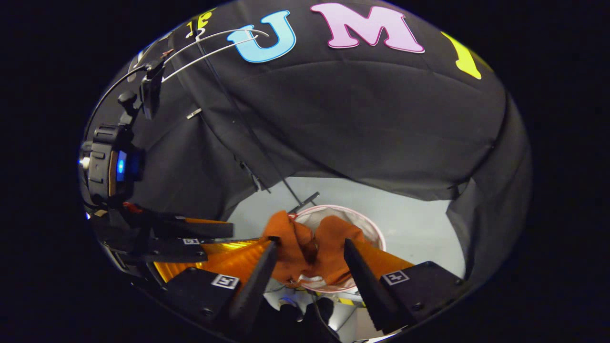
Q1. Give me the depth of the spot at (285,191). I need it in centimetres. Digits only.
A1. 118.7

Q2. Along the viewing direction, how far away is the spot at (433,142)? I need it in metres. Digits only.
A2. 0.506

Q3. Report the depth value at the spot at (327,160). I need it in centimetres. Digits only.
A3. 91.7

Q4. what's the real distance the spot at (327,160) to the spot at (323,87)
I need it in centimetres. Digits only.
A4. 50.0

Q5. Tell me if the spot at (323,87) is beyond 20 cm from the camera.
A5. Yes

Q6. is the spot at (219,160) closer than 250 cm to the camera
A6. Yes

